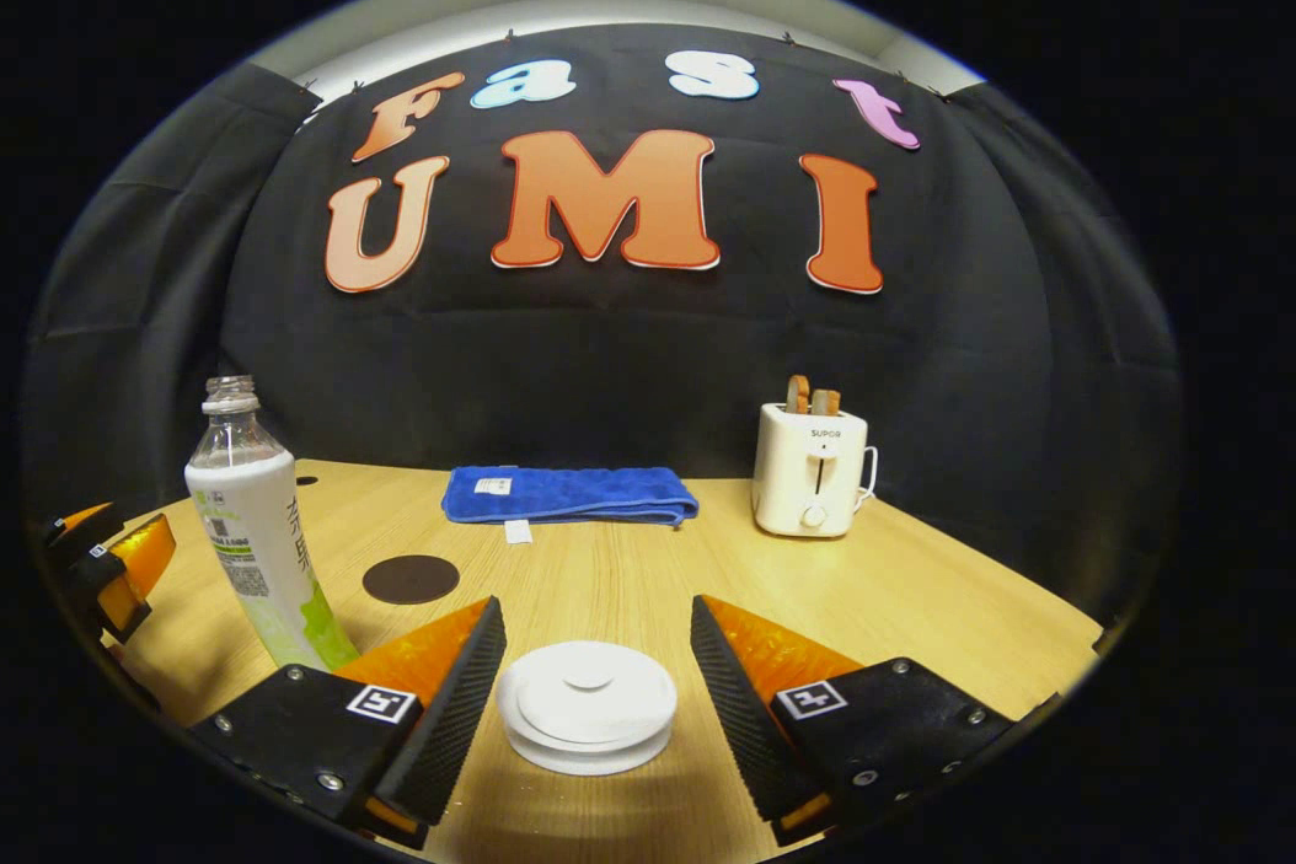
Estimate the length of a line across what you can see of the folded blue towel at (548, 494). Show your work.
Physical size ≈ 36.0 cm
Edges: (445, 493), (692, 496)
Size in the image = √((692 - 445)² + (496 - 493)²) = 247 px
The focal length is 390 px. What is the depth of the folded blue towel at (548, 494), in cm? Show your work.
Depth = focal length · physical size / size in the image = 390 · 36.0 / 247 = 56.8 cm
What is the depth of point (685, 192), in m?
0.567
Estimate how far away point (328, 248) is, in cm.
63.1
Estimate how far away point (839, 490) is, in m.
0.414
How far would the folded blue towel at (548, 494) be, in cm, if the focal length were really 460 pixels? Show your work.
Depth = focal length · physical size / size in the image = 460 · 36.0 / 247 = 67.0 cm
